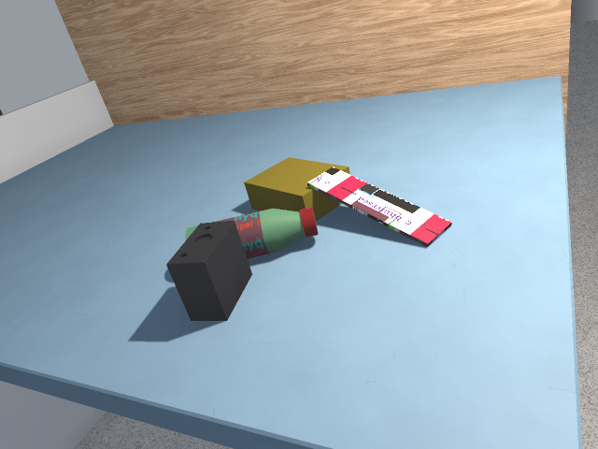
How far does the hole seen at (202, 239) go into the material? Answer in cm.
0.3

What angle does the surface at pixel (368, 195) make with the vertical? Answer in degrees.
75

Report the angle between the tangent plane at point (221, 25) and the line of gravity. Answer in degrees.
0

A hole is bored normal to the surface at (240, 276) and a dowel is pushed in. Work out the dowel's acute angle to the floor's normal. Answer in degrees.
90

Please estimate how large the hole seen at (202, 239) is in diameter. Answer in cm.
1.9

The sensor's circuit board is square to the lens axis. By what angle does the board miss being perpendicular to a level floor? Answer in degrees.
28

